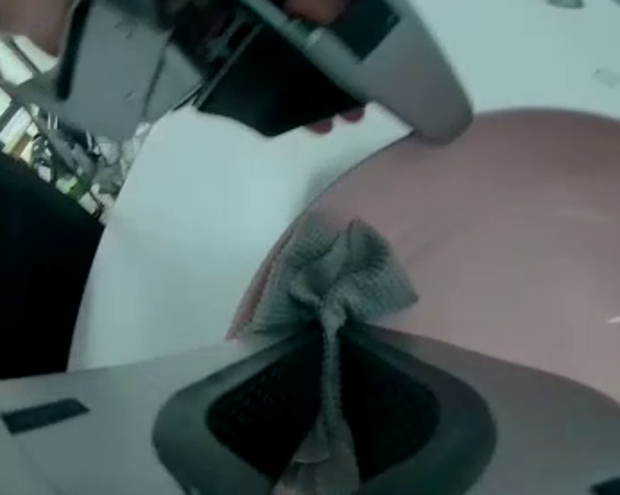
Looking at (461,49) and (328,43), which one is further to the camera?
(461,49)

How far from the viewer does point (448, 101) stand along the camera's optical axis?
92 mm

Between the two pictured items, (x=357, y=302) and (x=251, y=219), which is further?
(x=251, y=219)

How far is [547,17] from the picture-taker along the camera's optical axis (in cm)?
14.6

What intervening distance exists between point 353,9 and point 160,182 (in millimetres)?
230

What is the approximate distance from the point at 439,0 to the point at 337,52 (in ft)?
0.987

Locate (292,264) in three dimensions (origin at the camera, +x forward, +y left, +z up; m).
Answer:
(0.107, 0.007, -0.007)

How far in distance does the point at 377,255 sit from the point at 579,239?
0.319 ft

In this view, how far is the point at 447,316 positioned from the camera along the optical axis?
0.361 feet

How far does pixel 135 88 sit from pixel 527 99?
0.735ft

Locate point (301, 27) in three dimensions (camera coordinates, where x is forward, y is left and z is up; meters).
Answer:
(0.072, 0.004, 0.073)

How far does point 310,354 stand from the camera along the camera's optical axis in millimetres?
85

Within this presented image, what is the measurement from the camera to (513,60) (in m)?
0.146

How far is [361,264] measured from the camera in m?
0.103

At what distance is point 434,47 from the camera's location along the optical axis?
0.243 feet

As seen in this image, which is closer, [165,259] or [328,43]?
[328,43]

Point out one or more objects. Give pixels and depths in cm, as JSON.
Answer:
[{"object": "bunched grey cloth", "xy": [339, 268], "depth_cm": 10.5}]

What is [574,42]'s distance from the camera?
0.412ft
